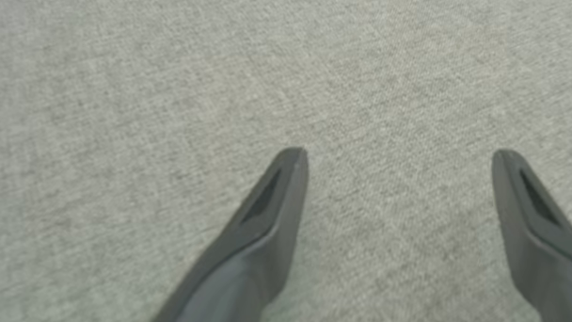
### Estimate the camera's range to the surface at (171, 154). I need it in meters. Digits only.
0.123

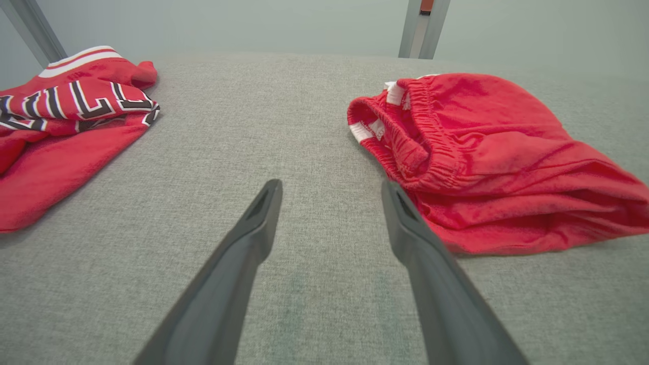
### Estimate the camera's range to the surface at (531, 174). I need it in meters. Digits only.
0.151

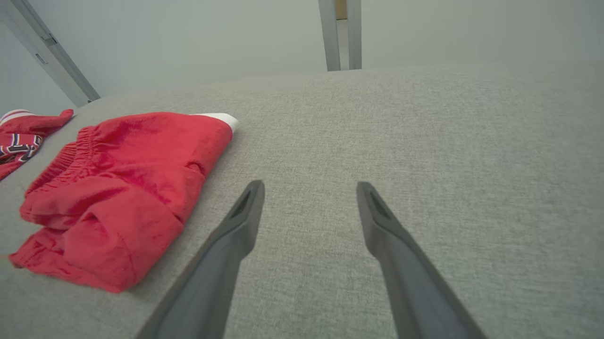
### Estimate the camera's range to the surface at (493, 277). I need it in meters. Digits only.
0.116

